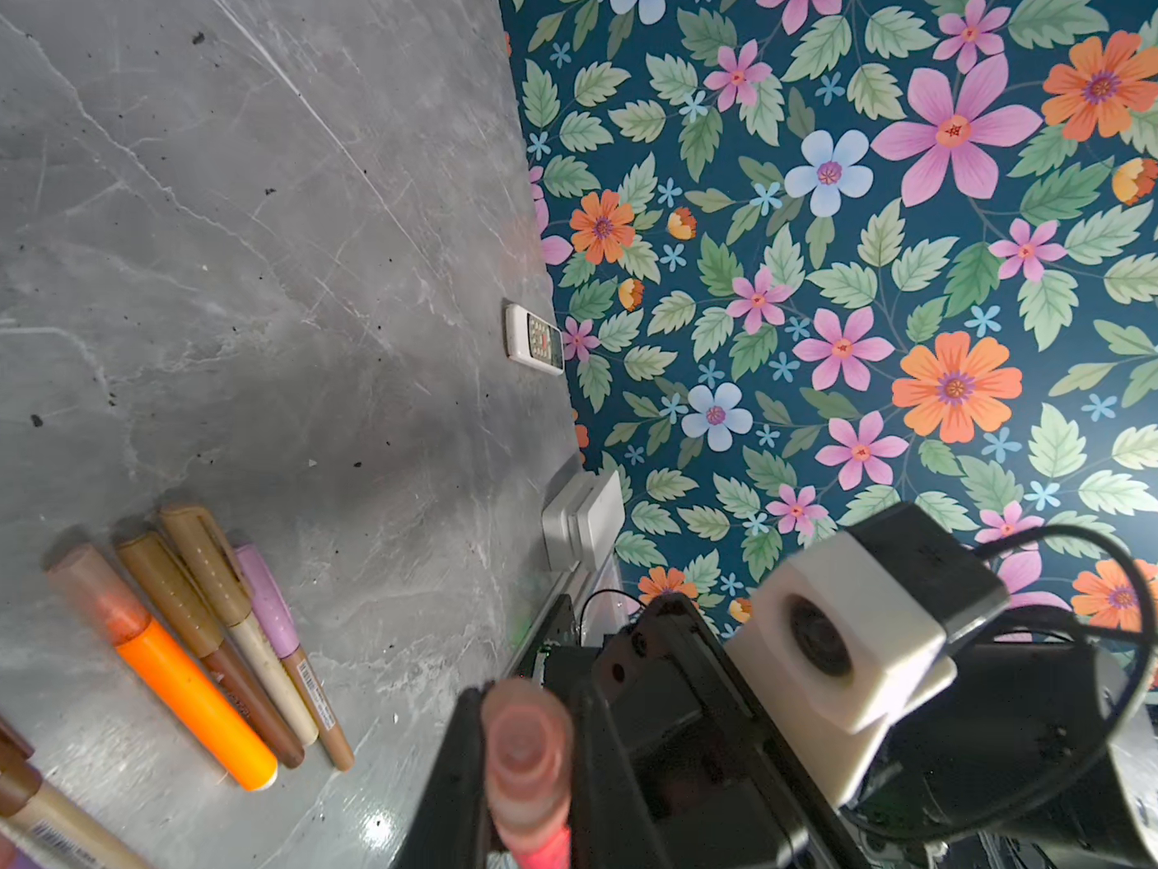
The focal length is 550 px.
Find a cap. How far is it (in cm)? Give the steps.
Pixel: (146, 554)
Opposite edges: (134, 539), (215, 649)
Apparent span = sqrt((215 - 134)^2 + (649 - 539)^2) = 137 px
Real span: about 5.6 cm
Depth = focal length * real span / apparent span = 550 * 5.6 / 137 = 22.5 cm
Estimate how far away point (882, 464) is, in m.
0.686
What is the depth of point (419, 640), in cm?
38.2
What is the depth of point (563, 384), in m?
0.707
